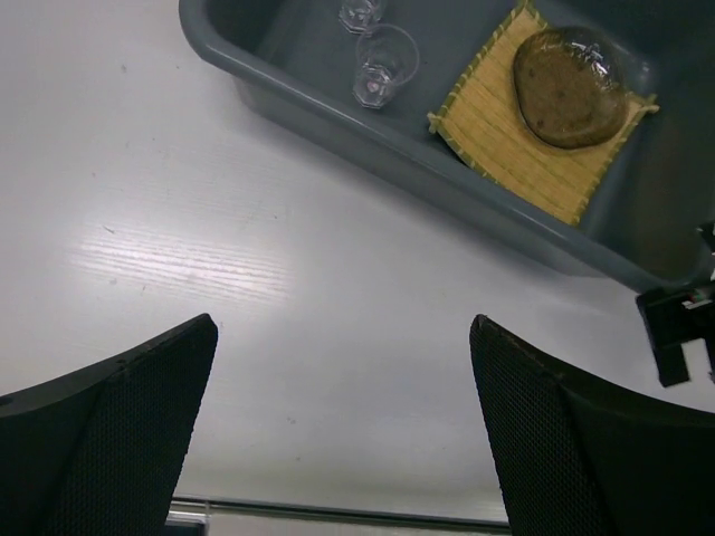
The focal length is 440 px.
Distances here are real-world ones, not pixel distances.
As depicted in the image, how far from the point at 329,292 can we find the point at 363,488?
211mm

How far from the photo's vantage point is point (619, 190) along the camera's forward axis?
54.5 cm

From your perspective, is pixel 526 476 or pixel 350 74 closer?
pixel 526 476

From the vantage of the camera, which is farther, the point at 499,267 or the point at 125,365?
the point at 499,267

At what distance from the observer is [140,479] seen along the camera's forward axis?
0.098 metres

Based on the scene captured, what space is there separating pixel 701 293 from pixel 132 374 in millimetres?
382

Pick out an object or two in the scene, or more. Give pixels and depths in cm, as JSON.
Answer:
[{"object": "mat", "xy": [526, 144], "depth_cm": 52.5}, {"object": "plate", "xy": [569, 85], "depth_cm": 53.5}, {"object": "bin", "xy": [334, 123], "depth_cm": 35.4}]

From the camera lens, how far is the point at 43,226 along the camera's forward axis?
1.388ft

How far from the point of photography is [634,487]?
6.1 centimetres

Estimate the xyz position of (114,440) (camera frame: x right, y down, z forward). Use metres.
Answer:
(-0.049, 0.034, 0.088)

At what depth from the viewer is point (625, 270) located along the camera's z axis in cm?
38.2

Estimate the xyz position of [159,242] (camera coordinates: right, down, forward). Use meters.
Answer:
(-0.201, -0.030, 0.443)

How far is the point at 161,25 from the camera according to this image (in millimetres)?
464

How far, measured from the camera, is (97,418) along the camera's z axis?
0.082 metres

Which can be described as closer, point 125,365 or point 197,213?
point 125,365

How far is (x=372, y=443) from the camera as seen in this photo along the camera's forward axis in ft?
1.531

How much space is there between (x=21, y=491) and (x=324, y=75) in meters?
0.499

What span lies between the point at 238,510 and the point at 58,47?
1.651 feet
